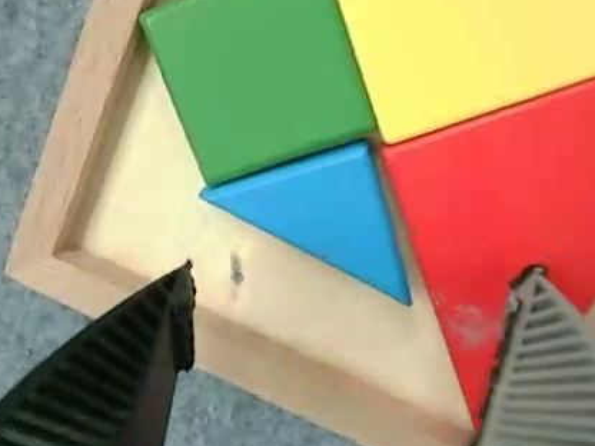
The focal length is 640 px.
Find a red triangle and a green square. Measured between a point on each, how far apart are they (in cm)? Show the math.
Red triangle: at (554, 176), depth ≈ 11.7 cm
Green square: at (259, 62), depth ≈ 11.9 cm
Difference in the image plane ≈ 5.7 cm
Depth difference = 11.9 - 11.7 = 0.2 cm
Total distance = sqrt(difference in the image plane^2 + depth difference^2) = sqrt(5.7^2 + 0.2^2) = 5.7 cm
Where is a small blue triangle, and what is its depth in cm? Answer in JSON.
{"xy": [325, 215], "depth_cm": 12.6}
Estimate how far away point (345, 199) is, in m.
0.124
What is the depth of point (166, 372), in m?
0.113
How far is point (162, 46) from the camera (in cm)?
12.2
